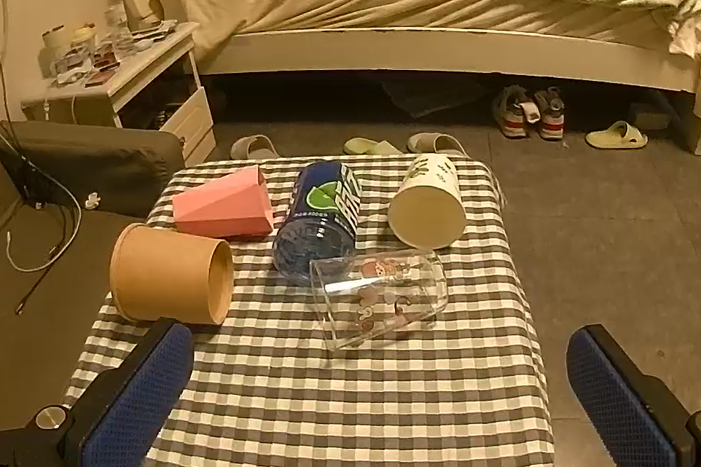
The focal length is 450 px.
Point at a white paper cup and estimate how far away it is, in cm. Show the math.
Pixel: (428, 202)
Opposite edges: (387, 211), (461, 194)
Size in the image = √((461 - 387)² + (211 - 194)²) = 76 px
Real size ≈ 6.9 cm
Distance = focal length · real size / size in the image = 450 · 6.9 / 76 = 40.9 cm
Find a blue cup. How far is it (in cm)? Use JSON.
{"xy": [319, 221], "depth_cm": 37.3}
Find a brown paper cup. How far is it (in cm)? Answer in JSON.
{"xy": [172, 264], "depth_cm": 32.5}
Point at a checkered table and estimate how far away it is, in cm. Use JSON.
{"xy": [325, 434], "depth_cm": 28.9}
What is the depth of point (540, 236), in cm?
113.5
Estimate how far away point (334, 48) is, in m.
1.363
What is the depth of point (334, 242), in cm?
37.4
